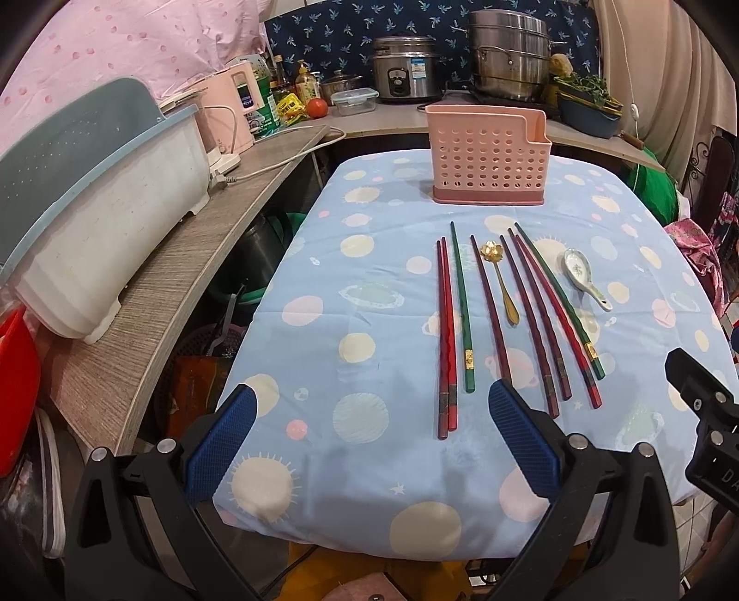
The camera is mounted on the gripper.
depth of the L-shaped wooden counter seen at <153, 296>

0.277 metres

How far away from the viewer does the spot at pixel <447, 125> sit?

0.319 metres

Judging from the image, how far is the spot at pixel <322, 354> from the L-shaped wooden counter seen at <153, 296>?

0.230 metres

